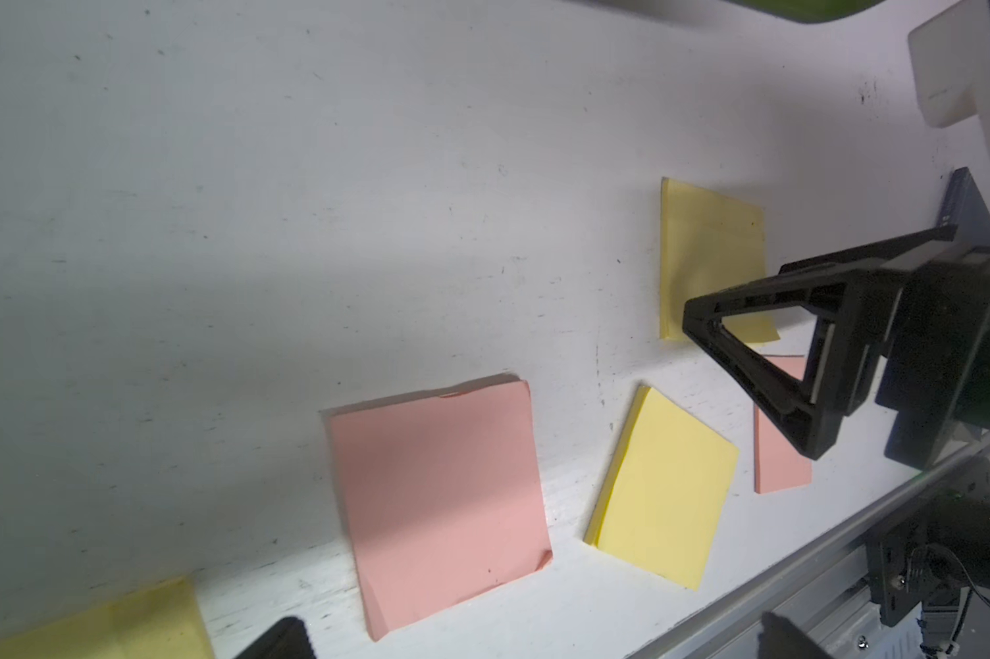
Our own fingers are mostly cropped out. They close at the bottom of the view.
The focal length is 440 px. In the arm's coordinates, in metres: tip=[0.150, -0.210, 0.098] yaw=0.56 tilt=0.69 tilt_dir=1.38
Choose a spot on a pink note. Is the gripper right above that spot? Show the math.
Pink note: at (442, 502)
Going straight down, the gripper lands at: (435, 532)
Gap right in the picture ≈ 0.002 m
Gap up in the picture ≈ 0.011 m
Picture right, in the arm's axes = (cos(yaw), sin(yaw)) = (cos(0.56), sin(0.56)) = (0.847, 0.531)
Picture up, in the arm's axes = (-sin(yaw), cos(yaw)) = (-0.531, 0.847)
Move = gap right × picture right + gap up × picture up = 0.002 × (0.847, 0.531) + 0.011 × (-0.531, 0.847) = (-0.004, 0.010) m
Target = tip + move = (0.150, -0.210) + (-0.004, 0.010) = (0.146, -0.200) m
Distance to move = √((-0.004)² + 0.010²) = 0.011 m
Lined up (within 0.02 m)? 0.011 < 0.02, so yes
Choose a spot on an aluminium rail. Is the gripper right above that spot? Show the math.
Aluminium rail: at (704, 650)
Going straight down, the gripper lands at: (435, 532)
Gap right in the picture ≈ 0.154 m
Gap up in the picture ≈ -0.084 m
Picture right, in the arm's axes = (cos(yaw), sin(yaw)) = (cos(0.56), sin(0.56)) = (0.847, 0.531)
Picture up, in the arm's axes = (-sin(yaw), cos(yaw)) = (-0.531, 0.847)
Move = gap right × picture right + gap up × picture up = 0.154 × (0.847, 0.531) + (-0.084) × (-0.531, 0.847) = (0.175, 0.011) m
Target = tip + move = (0.150, -0.210) + (0.175, 0.011) = (0.325, -0.199) m
Distance to move = √(0.175² + 0.011²) = 0.175 m
Lined up (within 0.02 m)? 0.175 ≥ 0.02, so no
